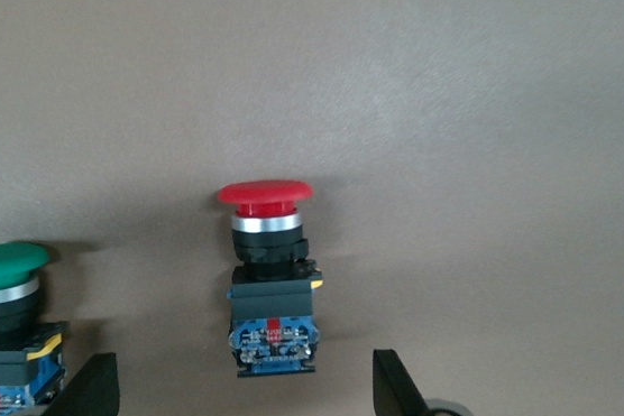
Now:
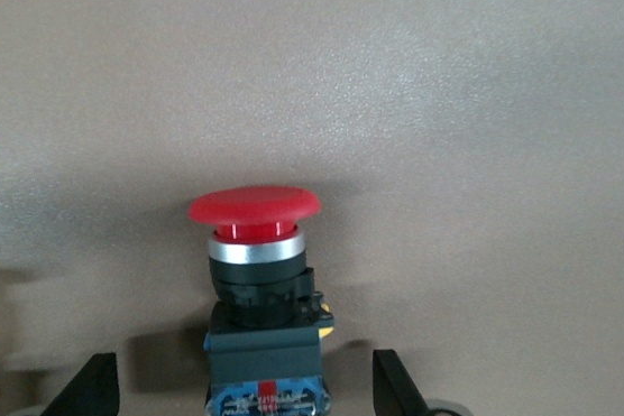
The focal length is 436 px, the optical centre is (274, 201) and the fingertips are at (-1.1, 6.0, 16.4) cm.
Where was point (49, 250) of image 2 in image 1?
[111, 227]
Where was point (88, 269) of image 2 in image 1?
[139, 242]
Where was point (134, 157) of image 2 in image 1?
[175, 158]
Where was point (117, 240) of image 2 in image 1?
[161, 219]
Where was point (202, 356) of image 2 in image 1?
[227, 303]
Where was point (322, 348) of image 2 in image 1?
[314, 297]
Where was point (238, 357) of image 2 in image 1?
[252, 300]
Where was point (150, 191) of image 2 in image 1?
[187, 183]
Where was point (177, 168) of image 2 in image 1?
[208, 166]
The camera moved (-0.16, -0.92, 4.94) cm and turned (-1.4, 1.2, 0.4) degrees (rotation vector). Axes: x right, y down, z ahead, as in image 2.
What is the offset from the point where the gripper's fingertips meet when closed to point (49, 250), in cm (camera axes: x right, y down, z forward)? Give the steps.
Same point in image 1: (111, 227)
Lens distortion: small
With the camera's turn undone = (111, 227) rotated by (1.4, -1.2, -0.4) degrees = (101, 218)
Disparity in x = 101 − 49 = 52 px
Pixels from centre = 101 − 274 = -173 px
Depth = (focal length × move right − pixels from centre × move ahead) ÷ disparity = (436 × (-0.16) − (-173) × 4.94) ÷ 52 = (-69.76 − (-854.62)) ÷ 52 = 784.86 ÷ 52 = 15.1 cm
Right of the camera = (x − centre x) × depth ÷ focal length = (49 − 274) × 15.1 ÷ 436 = -7.8 cm
Down from the camera = (y − centre y) × depth ÷ focal length = (250 − 201) × 15.1 ÷ 436 = 1.7 cm
From the fingertips = (right, down, depth) − fingertips = (-7.8, 1.7, 15.1) − (-1.1, 6.0, 16.4) = (-6.7, -4.3, -1.3) cm
If I closed now, would that point be between the fingertips? no
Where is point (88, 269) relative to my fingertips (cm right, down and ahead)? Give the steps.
Same point in image 1: (139, 242)
Lens distortion: small
With the camera's turn undone = (139, 242) rotated by (1.4, -1.2, -0.4) degrees = (129, 232)
Disparity in x = 129 − 88 = 41 px
Pixels from centre = 129 − 274 = -145 px
Depth = (focal length × move right − pixels from centre × move ahead) ÷ disparity = (436 × (-0.16) − (-145) × 4.94) ÷ 41 = (-69.76 − (-716.3)) ÷ 41 = 646.54 ÷ 41 = 15.8 cm
Right of the camera = (x − centre x) × depth ÷ focal length = (88 − 274) × 15.8 ÷ 436 = -6.7 cm
Down from the camera = (y − centre y) × depth ÷ focal length = (269 − 201) × 15.8 ÷ 436 = 2.5 cm
From the fingertips = (right, down, depth) − fingertips = (-6.7, 2.5, 15.8) − (-1.1, 6.0, 16.4) = (-5.6, -3.5, -0.6) cm
If I closed now, would that point be between the fingertips? no
